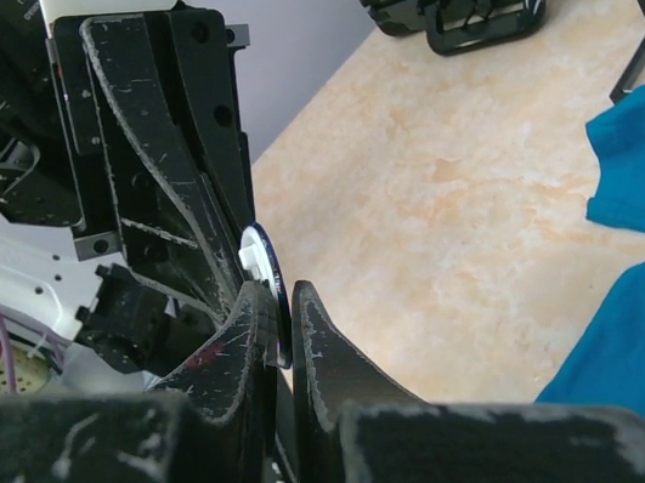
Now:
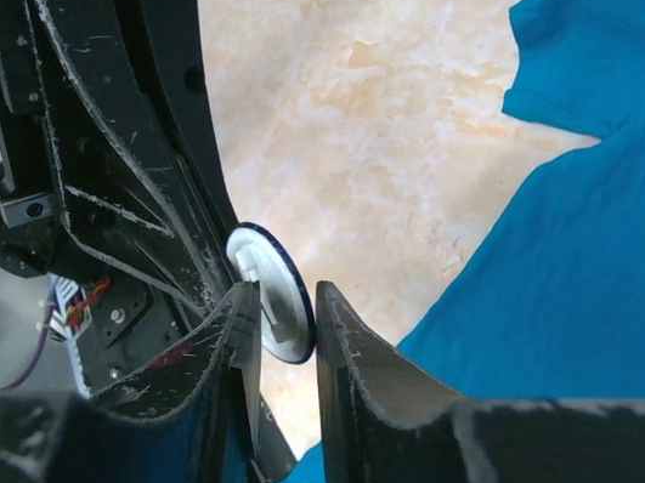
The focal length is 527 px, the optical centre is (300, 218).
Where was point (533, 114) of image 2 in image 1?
[619, 220]
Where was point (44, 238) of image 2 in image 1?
[146, 332]
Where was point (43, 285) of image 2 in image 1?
[136, 385]
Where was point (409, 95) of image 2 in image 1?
[492, 205]
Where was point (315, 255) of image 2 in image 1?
[401, 359]
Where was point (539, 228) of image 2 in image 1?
[636, 332]
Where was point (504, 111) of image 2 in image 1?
[589, 217]
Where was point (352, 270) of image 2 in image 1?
[440, 373]
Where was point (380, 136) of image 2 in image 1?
[465, 244]
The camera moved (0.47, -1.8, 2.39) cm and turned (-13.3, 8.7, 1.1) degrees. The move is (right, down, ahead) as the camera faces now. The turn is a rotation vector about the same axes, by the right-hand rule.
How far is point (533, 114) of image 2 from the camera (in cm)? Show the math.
Match in image 1: (619, 220)
Lens distortion: small
With the camera's turn undone = (619, 220) rotated by (13.3, -8.7, -1.1) degrees = (523, 95)
Shift in y = 95 - 114 = -19 px
Pixels from centre = 95 - 218 = -123 px
Depth = (focal length * move down - pixels from centre * move ahead) / shift = (527 * (-1.8) - (-123) * 2.39) / (-19) = (-948.6 - (-293.97)) / (-19) = -654.63 / (-19) = 34.5 cm
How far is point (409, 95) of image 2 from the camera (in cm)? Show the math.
Match in image 1: (492, 205)
Lens distortion: small
With the camera's turn undone = (492, 205) rotated by (13.3, -8.7, -1.1) degrees = (409, 80)
Shift in y = 80 - 95 = -15 px
Pixels from centre = 80 - 218 = -138 px
Depth = (focal length * move down - pixels from centre * move ahead) / shift = (527 * (-1.8) - (-138) * 2.39) / (-15) = (-948.6 - (-329.82)) / (-15) = -618.78 / (-15) = 41.3 cm
